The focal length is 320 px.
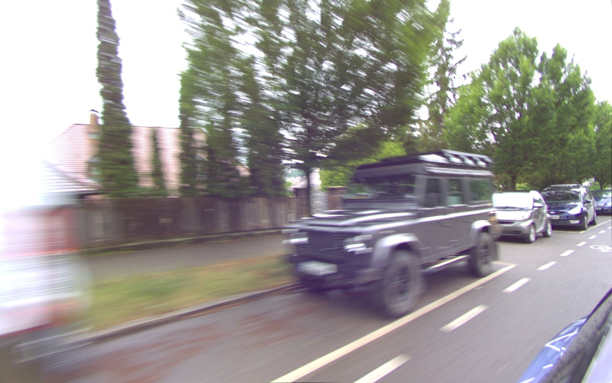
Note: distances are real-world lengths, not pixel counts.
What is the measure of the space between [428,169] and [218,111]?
3639 mm

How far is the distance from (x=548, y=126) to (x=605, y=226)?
4.43m

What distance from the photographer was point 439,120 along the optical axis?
814 inches

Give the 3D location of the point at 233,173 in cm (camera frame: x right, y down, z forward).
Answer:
(-212, -43, 978)

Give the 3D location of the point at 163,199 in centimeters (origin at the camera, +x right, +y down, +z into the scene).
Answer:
(-367, 31, 837)

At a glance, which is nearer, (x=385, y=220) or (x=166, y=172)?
(x=385, y=220)

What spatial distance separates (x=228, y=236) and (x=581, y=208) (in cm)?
1323

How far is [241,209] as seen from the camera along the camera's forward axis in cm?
971

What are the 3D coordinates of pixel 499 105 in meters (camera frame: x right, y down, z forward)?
(8.95, -3.57, 14.32)

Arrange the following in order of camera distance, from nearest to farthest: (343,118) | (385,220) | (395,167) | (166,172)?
(385,220)
(395,167)
(343,118)
(166,172)

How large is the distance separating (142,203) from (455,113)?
1511cm

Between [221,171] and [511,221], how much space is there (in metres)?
8.95

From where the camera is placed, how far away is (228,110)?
545cm

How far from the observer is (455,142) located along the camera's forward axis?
16731mm

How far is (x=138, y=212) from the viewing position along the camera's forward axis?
7.85 m

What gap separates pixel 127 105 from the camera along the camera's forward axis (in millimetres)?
8184

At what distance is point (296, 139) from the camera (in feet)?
20.8

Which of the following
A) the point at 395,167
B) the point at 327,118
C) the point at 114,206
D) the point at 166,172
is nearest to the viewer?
the point at 395,167

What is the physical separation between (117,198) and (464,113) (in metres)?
16.0

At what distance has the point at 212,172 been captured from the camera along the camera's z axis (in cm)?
925

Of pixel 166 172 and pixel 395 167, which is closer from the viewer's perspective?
pixel 395 167

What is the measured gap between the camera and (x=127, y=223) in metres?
7.62

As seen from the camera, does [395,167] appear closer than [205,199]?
Yes
